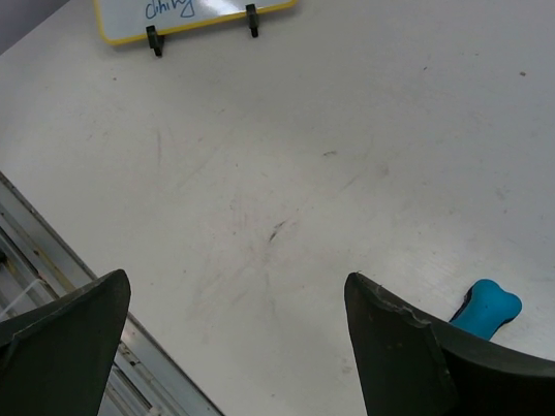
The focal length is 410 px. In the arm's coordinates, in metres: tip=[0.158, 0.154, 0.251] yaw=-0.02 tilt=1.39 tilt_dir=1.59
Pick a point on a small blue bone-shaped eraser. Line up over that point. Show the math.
Small blue bone-shaped eraser: pixel (491, 307)
Where the gripper would land: (305, 382)
Gap right in the picture ≈ 0.157 m
Gap up in the picture ≈ 0.051 m
Picture right, in the arm's axes = (cos(yaw), sin(yaw)) = (cos(-0.02), sin(-0.02)) = (1.000, -0.020)
Picture up, in the arm's axes = (-sin(yaw), cos(yaw)) = (0.020, 1.000)
Move = gap right × picture right + gap up × picture up = 0.157 × (1.000, -0.020) + 0.051 × (0.020, 1.000) = (0.158, 0.048) m
Goal = tip + move = (0.158, 0.154) + (0.158, 0.048) = (0.316, 0.202) m
Length of the move = √(0.158² + 0.048²) = 0.165 m
Already lined up (within 0.02 m)? 0.165 ≥ 0.02, so no
